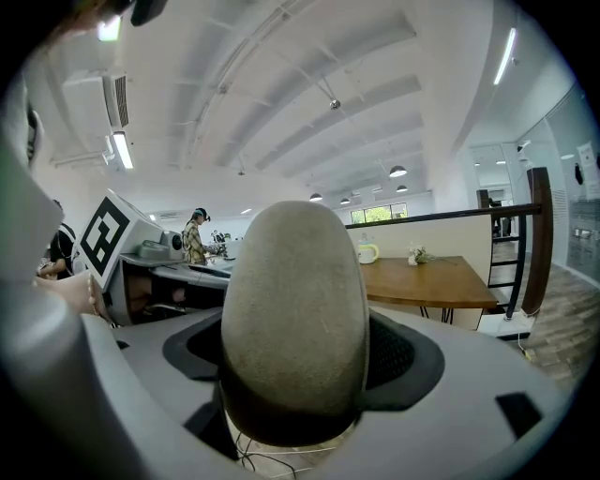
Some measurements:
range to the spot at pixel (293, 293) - 0.08 metres
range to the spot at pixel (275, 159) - 4.34 metres
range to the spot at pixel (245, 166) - 4.35 metres
